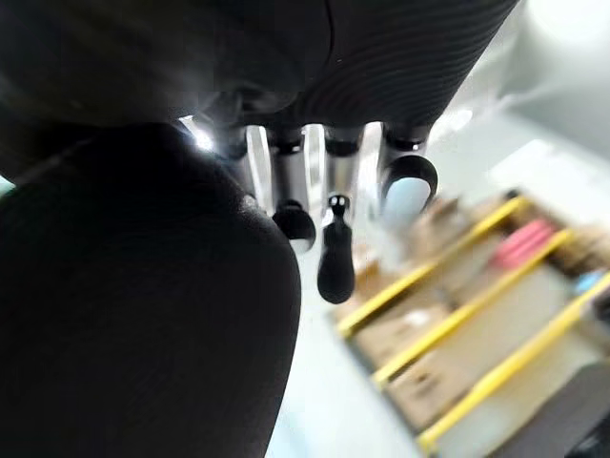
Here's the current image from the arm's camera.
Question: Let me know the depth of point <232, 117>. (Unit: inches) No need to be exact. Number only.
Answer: 3

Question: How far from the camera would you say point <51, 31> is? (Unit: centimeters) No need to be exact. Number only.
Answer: 4

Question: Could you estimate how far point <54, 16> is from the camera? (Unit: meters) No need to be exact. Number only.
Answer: 0.04

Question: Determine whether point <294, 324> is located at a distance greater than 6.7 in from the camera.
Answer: no

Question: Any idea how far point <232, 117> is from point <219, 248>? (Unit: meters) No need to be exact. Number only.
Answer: 0.03

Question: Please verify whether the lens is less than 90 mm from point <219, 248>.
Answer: yes

